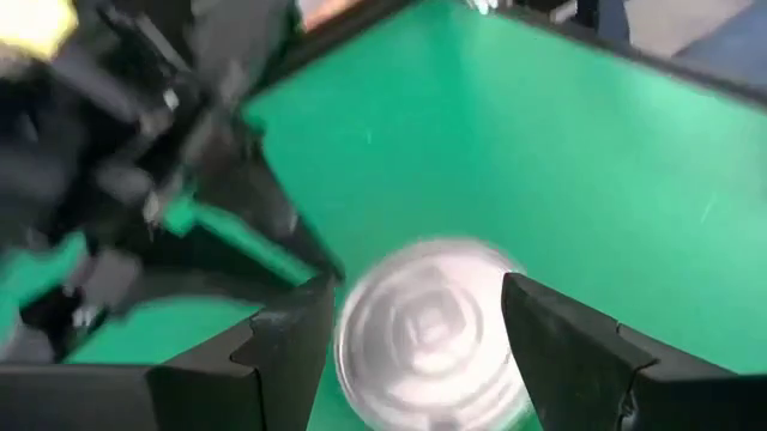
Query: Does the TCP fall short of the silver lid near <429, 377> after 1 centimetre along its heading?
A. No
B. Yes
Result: B.
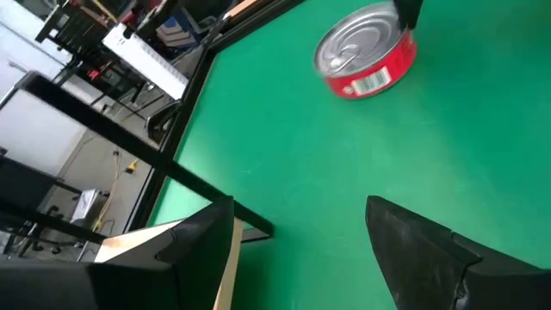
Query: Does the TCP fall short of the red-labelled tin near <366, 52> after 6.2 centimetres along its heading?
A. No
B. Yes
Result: B.
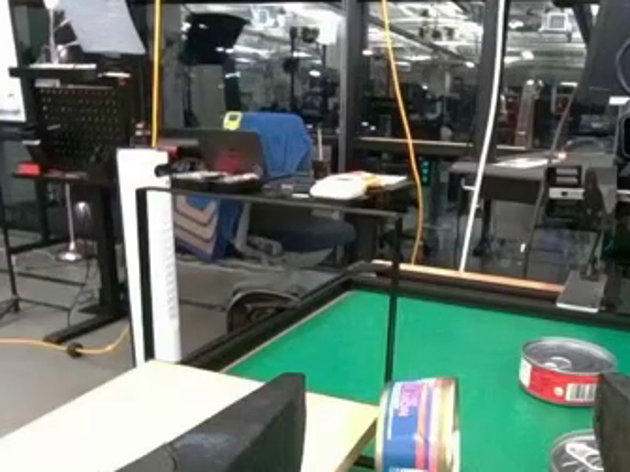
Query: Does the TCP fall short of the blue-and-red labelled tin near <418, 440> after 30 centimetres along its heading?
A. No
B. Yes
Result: A.
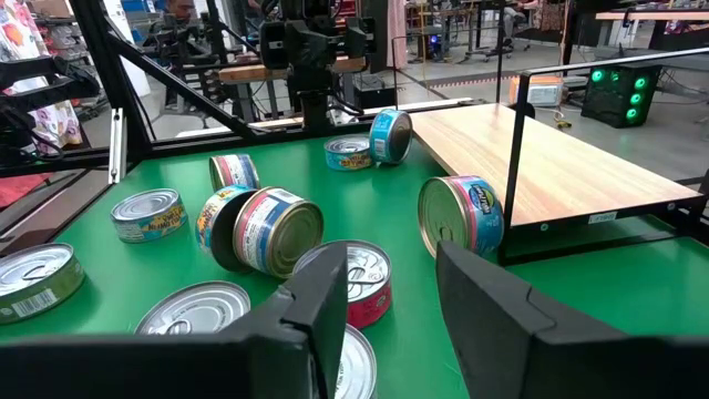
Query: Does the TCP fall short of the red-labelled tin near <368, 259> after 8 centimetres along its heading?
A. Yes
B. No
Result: A.
